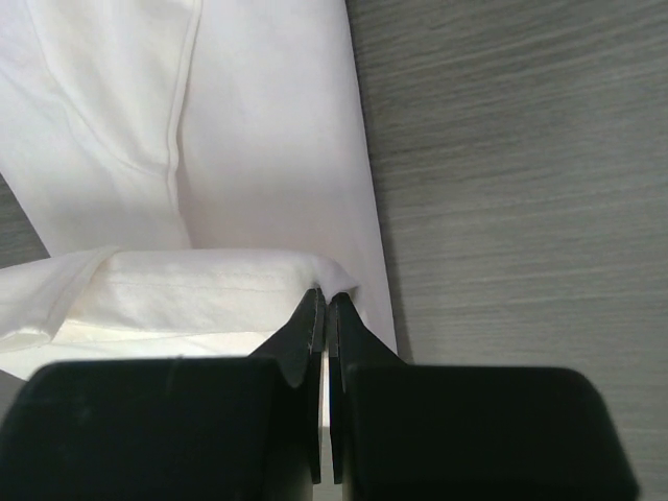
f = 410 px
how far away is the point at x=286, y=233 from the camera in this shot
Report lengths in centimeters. Approx. 22.8 cm
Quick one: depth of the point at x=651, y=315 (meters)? Approx. 0.189 m
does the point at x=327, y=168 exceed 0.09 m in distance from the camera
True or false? True
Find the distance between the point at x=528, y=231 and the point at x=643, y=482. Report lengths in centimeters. Approx. 16.7 cm
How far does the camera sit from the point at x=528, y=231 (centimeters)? Approx. 18.9 cm
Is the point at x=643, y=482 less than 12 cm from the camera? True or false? False
